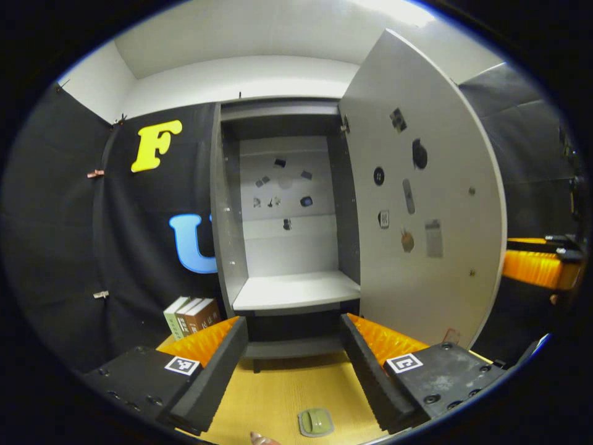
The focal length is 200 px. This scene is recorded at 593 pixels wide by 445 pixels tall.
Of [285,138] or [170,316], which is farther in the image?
[285,138]

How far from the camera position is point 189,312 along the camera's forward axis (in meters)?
0.467

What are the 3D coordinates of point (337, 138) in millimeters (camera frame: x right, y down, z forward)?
(137, -314, 591)

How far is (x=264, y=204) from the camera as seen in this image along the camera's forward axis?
0.747 m

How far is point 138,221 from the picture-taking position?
702 millimetres

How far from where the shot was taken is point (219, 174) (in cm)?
46.5

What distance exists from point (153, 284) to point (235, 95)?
1175mm

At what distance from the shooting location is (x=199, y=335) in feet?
0.320

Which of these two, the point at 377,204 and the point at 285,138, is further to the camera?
the point at 285,138

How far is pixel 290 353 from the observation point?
0.437 metres

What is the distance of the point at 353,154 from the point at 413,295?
39.6cm

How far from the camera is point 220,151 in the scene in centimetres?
47.7

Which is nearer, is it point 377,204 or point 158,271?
point 377,204

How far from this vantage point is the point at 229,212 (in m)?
0.551

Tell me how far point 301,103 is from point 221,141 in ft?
0.886

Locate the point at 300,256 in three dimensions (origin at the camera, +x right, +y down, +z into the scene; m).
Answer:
(0.016, 0.150, 0.750)

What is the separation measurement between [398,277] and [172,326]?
63.1 cm
